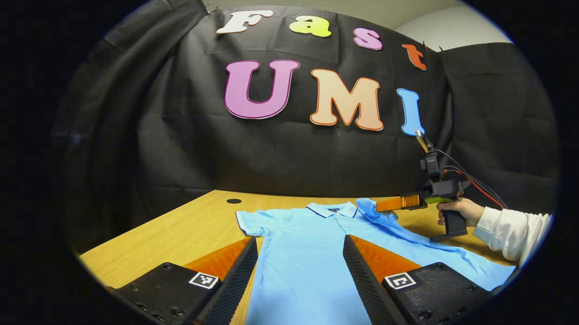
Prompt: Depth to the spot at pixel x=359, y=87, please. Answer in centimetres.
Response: 65.1

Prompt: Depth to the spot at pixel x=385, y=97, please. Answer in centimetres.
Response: 65.4

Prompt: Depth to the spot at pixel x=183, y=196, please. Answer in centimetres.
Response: 65.6

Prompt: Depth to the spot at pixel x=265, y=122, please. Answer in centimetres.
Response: 65.9

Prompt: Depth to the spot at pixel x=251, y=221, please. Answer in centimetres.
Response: 39.4

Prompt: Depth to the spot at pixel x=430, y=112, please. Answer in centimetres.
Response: 64.4

